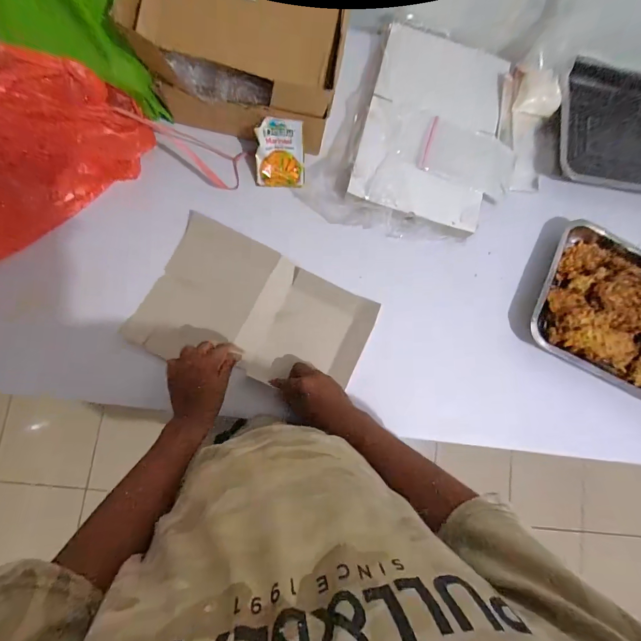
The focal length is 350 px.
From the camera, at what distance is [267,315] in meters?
0.588

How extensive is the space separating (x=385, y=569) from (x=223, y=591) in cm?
8.8

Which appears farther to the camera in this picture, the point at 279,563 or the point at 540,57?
the point at 540,57

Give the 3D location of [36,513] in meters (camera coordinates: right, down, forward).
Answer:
(-0.961, 0.654, 1.184)

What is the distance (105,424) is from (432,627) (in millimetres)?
1350

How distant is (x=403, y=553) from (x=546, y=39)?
2.716 feet

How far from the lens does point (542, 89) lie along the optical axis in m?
0.629

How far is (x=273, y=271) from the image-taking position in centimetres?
58.9

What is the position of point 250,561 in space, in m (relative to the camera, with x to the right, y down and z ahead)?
(-0.039, 0.136, 0.197)

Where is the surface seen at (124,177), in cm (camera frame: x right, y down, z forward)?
(-32.8, -24.0, 58.7)

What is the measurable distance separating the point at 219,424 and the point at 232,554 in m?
0.298

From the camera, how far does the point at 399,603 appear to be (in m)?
0.174

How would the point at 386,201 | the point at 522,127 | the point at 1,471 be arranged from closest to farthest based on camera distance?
the point at 386,201 < the point at 522,127 < the point at 1,471

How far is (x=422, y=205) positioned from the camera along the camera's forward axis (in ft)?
2.003

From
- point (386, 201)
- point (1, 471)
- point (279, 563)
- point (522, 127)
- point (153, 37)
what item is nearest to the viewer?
point (279, 563)

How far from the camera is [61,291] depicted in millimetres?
734

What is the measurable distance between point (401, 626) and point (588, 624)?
148mm

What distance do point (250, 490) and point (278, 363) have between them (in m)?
0.318

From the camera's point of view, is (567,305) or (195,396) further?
(567,305)

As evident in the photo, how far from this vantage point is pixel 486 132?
24.86 inches

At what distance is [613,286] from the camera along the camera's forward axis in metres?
0.600

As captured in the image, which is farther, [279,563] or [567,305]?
[567,305]

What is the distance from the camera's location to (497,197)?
64.4cm
